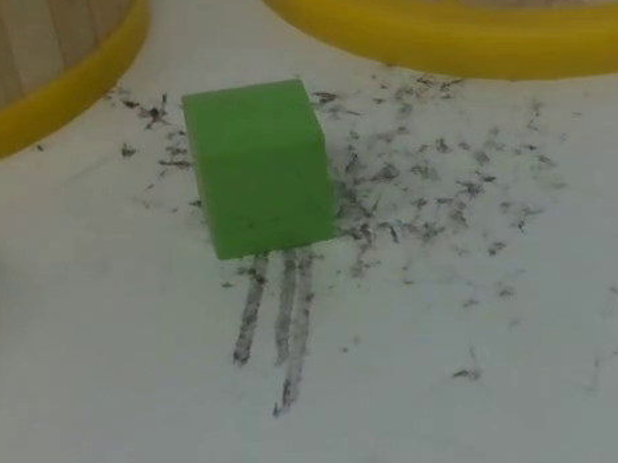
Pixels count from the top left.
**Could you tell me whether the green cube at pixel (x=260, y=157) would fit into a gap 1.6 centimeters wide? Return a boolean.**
false

